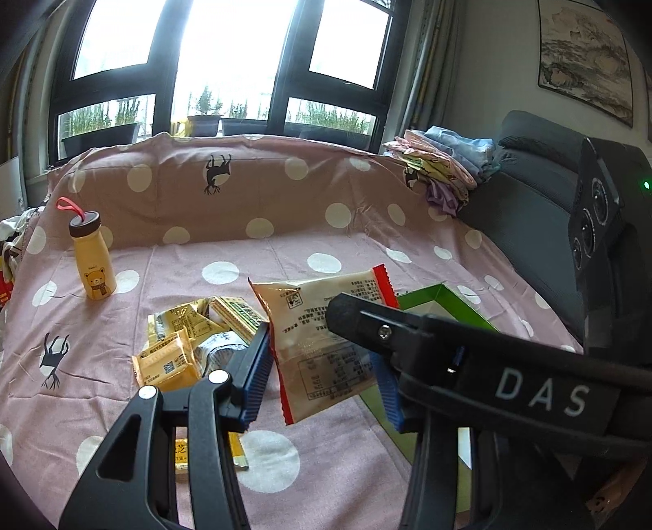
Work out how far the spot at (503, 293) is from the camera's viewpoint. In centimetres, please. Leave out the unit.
56.9
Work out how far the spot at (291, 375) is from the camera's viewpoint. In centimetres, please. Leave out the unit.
10.9
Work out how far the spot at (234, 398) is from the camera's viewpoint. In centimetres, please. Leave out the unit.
7.2
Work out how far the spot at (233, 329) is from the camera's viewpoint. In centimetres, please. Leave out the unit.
29.1
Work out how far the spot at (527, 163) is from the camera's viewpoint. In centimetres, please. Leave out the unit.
71.0
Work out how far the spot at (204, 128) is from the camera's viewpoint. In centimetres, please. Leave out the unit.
101.5
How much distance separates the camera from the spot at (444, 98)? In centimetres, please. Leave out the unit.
108.5
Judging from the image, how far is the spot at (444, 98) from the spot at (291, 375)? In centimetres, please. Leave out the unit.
157.7
